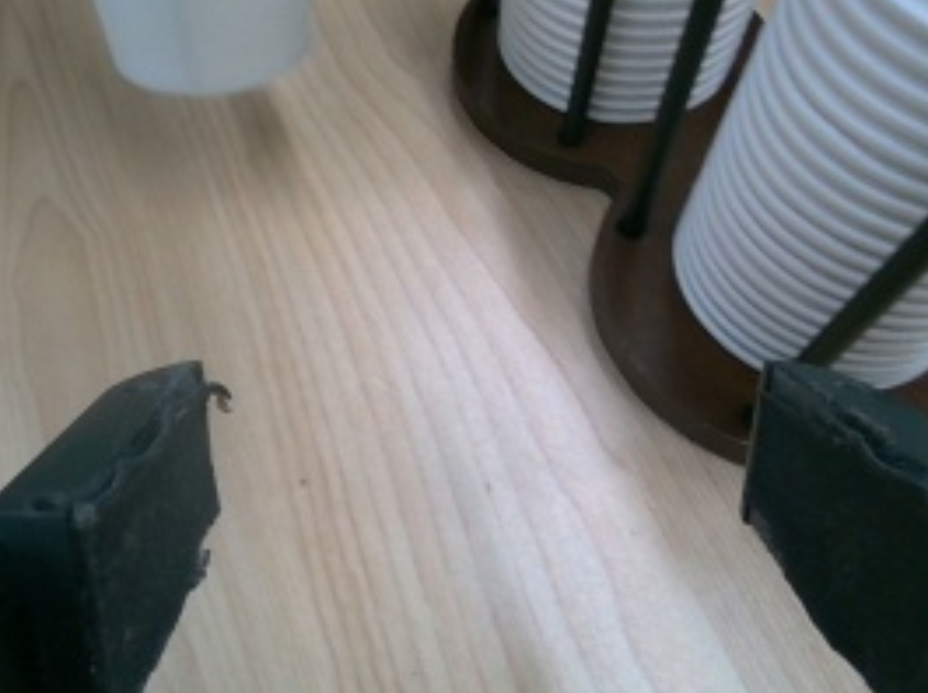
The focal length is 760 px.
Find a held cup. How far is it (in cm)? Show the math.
Pixel: (194, 8)
Endpoints: (103, 22), (309, 22)
Apparent size = 309 − 103 = 206 px
Actual size ≈ 5.3 cm
Depth = focal length × actual size ÷ apparent size = 760 × 5.3 ÷ 206 = 19.6 cm
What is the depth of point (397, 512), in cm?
19.0
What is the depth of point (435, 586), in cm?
18.1
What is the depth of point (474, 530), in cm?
18.7
